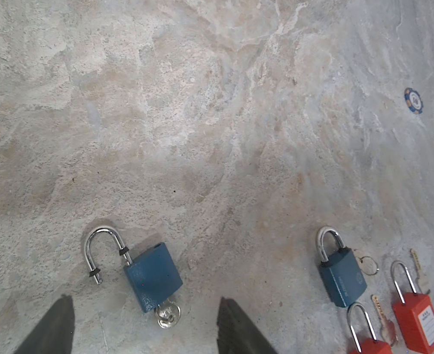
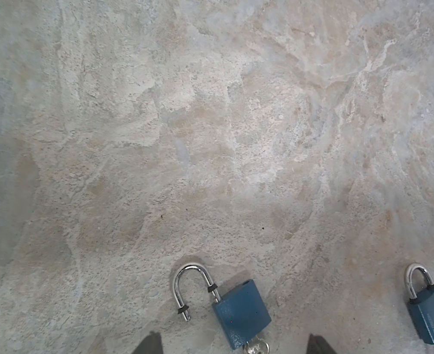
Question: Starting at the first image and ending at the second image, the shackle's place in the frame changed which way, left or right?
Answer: right

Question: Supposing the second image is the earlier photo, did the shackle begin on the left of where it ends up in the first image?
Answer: no

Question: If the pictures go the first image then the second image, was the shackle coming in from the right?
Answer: no

